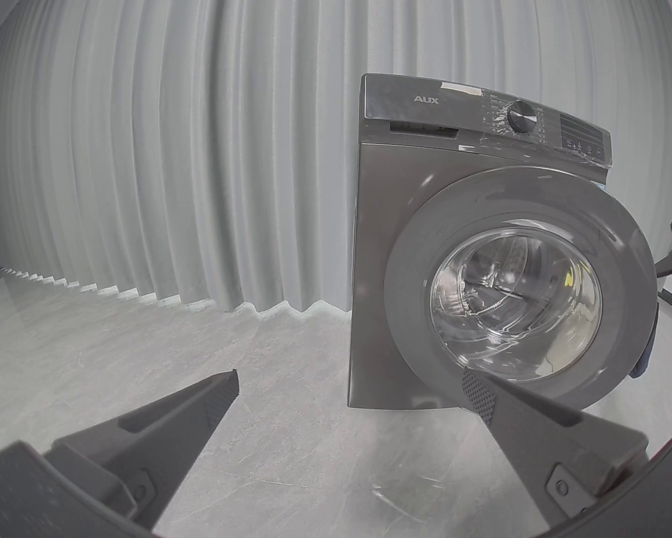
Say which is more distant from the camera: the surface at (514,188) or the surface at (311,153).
the surface at (311,153)
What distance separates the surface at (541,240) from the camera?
around 41.0 cm
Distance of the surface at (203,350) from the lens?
around 88.1 cm
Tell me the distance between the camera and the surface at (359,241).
around 45.1 cm
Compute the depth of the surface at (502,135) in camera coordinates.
around 32.9 cm
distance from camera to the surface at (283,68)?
around 70.9 cm
